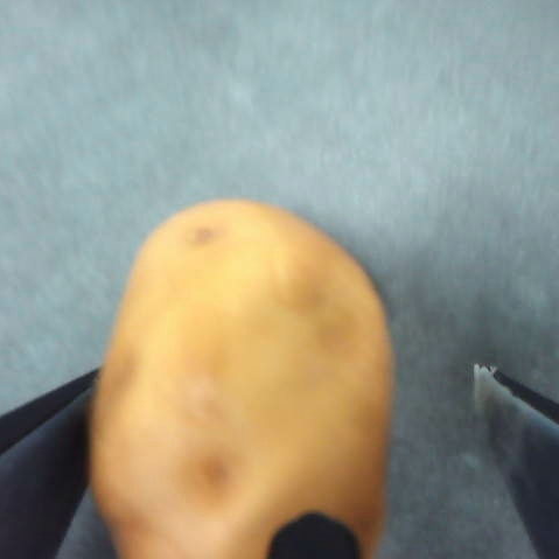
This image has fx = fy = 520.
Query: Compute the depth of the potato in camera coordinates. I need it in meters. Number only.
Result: 0.09
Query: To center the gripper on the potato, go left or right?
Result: left
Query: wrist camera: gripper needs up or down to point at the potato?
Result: up
